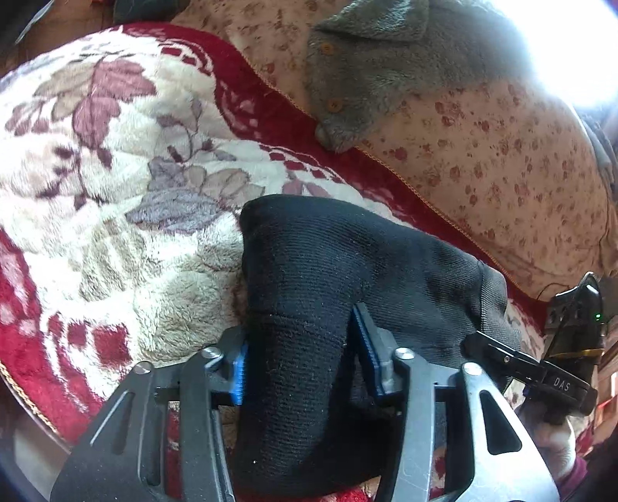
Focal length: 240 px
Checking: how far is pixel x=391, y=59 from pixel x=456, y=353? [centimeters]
Around 42.2 cm
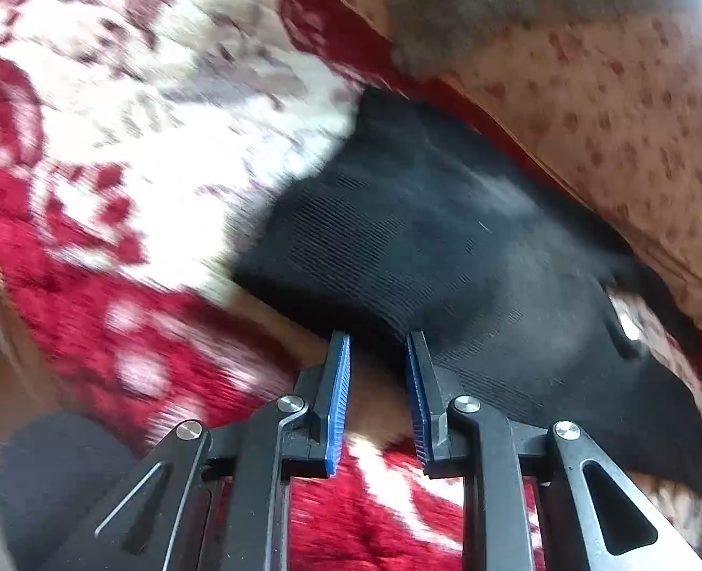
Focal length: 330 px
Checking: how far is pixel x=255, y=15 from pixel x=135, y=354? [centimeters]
Around 36.7 cm
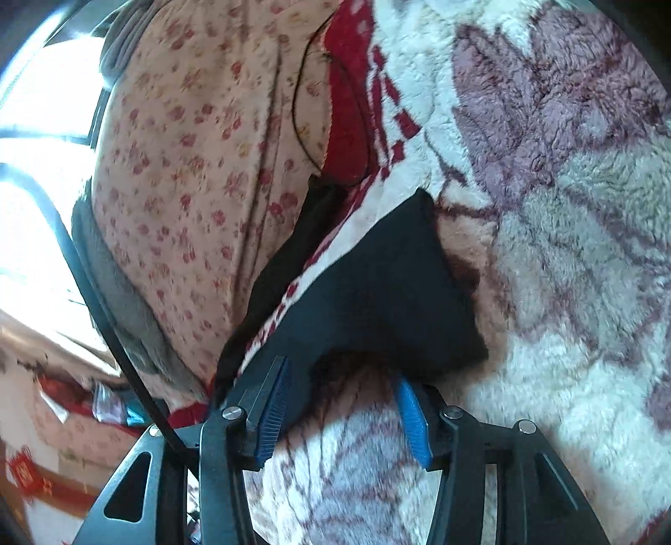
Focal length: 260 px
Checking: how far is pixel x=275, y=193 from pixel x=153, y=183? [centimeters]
Around 28.1 cm
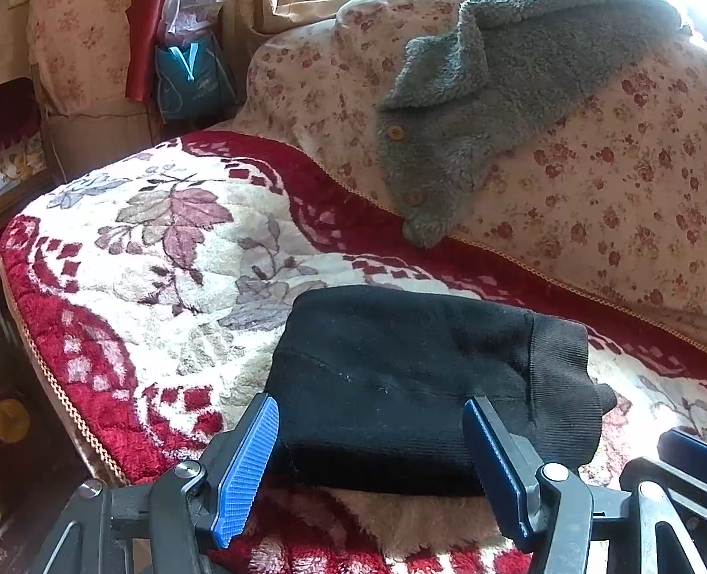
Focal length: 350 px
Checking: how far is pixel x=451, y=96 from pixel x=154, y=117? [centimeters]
Around 98.3 cm
